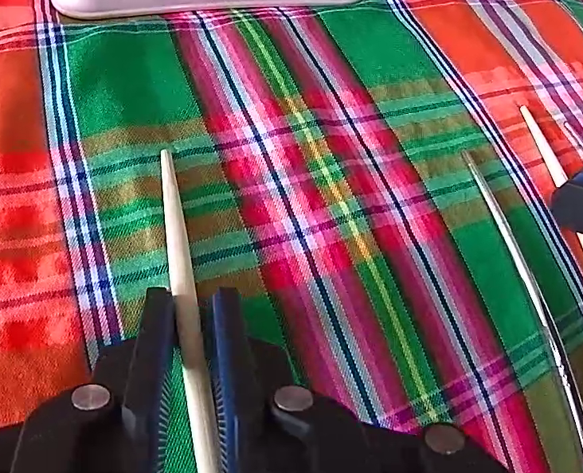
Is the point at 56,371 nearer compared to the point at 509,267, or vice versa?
the point at 56,371

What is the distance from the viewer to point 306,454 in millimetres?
74

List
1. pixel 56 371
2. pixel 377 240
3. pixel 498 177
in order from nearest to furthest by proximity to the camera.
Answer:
pixel 56 371
pixel 377 240
pixel 498 177

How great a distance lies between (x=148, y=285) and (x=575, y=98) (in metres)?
0.223

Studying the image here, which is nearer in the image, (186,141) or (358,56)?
(186,141)

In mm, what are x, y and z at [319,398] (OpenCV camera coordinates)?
(6, 29, 85)

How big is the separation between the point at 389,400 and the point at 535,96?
0.528ft

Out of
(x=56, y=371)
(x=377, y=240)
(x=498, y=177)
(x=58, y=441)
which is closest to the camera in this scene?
(x=58, y=441)

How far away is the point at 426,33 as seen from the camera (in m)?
0.212

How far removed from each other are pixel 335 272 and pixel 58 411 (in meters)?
0.089

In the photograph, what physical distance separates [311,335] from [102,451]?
0.236 ft

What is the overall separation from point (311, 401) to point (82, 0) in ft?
0.572

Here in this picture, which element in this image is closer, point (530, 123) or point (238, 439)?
point (238, 439)

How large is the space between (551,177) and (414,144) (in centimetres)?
6.7

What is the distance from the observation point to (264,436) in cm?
7.8

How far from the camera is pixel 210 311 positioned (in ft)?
0.383

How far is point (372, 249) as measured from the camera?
0.489 feet

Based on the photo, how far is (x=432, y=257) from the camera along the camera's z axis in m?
0.154

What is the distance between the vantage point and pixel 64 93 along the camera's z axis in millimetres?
148

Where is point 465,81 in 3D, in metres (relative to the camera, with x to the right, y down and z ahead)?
(0.079, -0.065, 0.200)

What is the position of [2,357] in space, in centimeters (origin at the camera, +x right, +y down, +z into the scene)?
(-7.2, 3.4, 10.8)

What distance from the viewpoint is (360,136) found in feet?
0.562

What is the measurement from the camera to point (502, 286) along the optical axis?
15.6 centimetres
